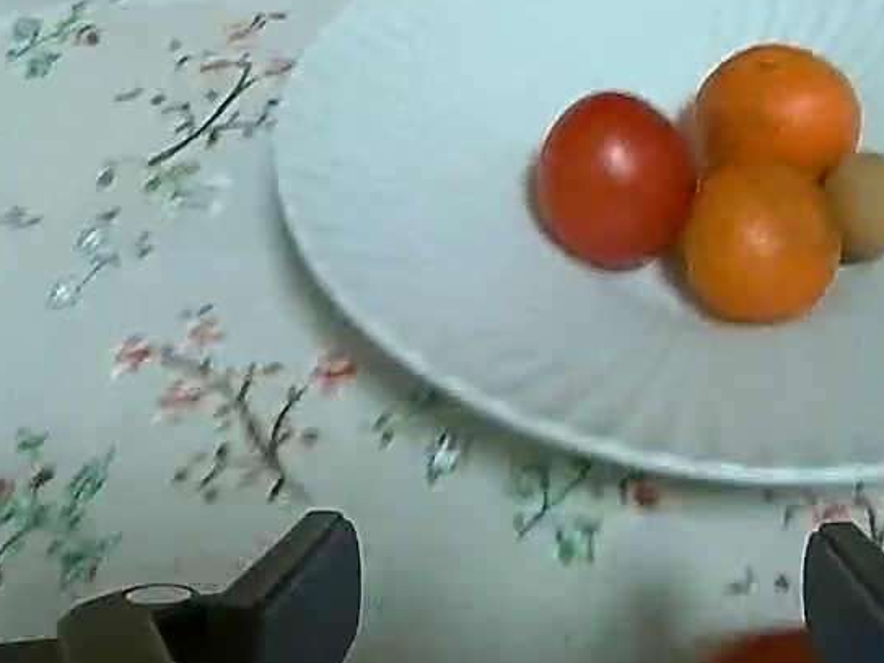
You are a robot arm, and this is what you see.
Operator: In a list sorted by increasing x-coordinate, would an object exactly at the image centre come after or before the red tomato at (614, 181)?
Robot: Before.
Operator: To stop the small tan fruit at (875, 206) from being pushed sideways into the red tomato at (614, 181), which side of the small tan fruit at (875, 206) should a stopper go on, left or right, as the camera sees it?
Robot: Left.
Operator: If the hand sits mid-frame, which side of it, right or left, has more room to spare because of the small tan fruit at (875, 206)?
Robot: Left.
